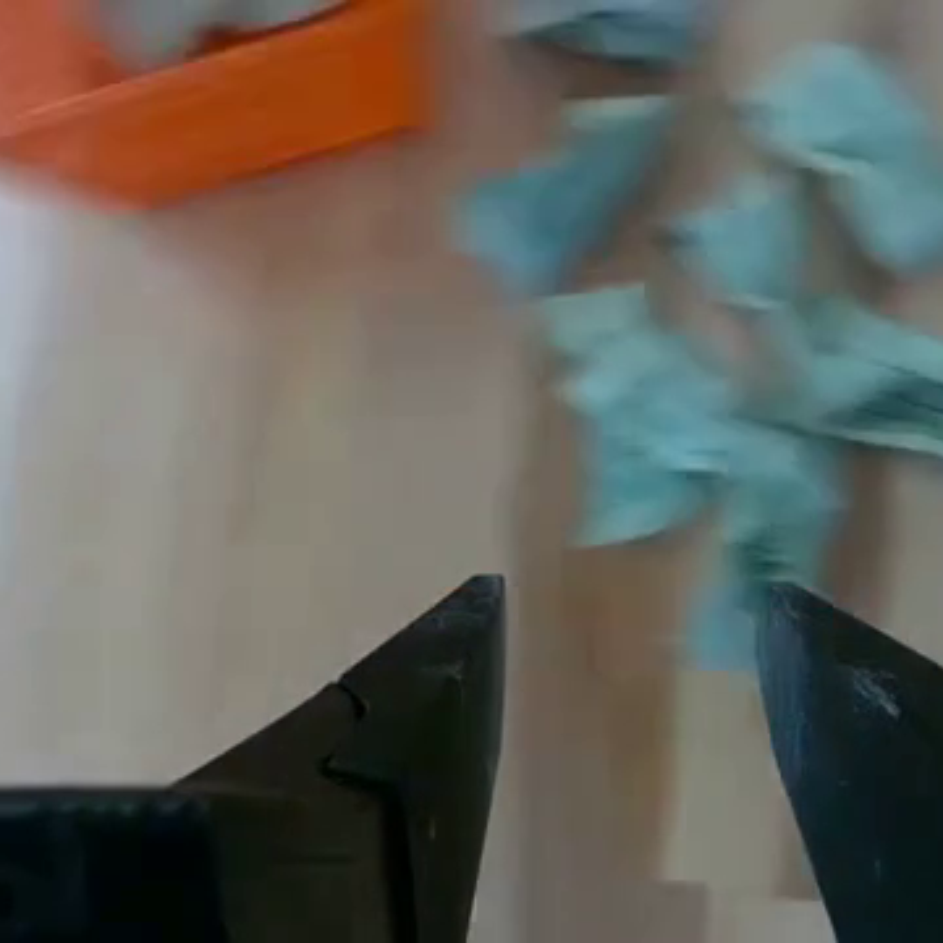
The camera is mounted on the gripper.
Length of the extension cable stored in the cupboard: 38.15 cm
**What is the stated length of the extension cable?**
The stated length of the extension cable is 38.15 cm.

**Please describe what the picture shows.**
The slightly blurred picture shows a dark two-jawed gripper over a wooden surface on which crumpled blue-green pieces are scattered near an orange container.

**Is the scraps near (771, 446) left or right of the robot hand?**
Right

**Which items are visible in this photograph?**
Several crumpled blue-green pieces, part of an orange container, a wooden surface and two dark gripper jaws are visible.

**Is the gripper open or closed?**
It is open.

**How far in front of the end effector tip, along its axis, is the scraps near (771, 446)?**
About 7.7 cm

